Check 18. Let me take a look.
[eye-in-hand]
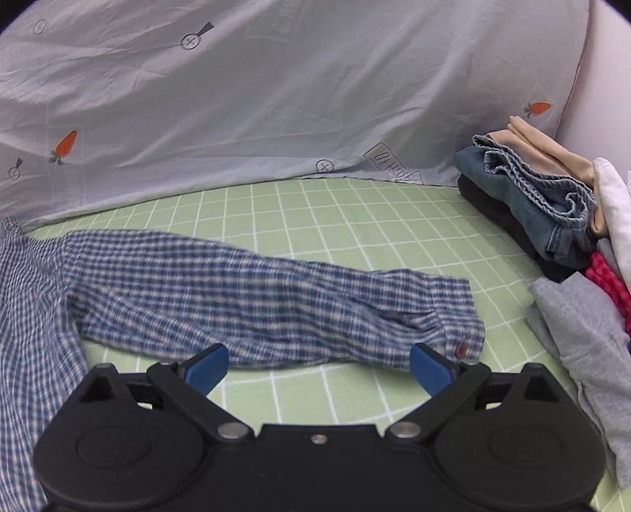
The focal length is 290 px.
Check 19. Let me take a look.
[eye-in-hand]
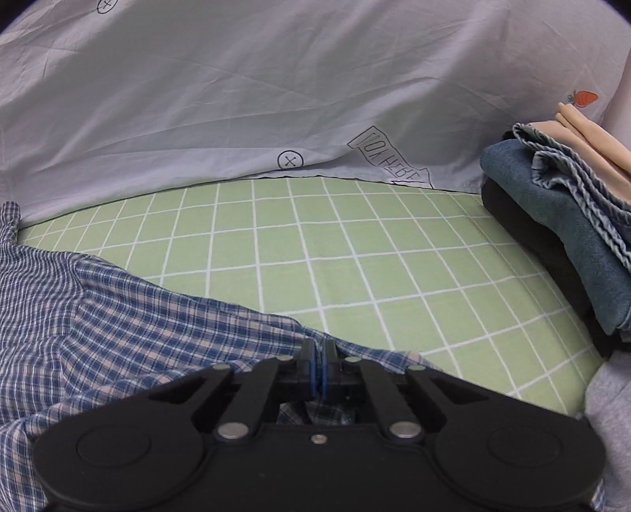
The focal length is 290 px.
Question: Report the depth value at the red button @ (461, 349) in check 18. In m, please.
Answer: 0.214

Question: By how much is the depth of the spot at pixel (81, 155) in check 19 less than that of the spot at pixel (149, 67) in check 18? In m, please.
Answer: 0.040

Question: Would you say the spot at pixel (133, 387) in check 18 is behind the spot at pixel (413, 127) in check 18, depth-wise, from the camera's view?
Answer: No.

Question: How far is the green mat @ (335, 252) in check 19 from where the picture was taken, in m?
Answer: 0.234

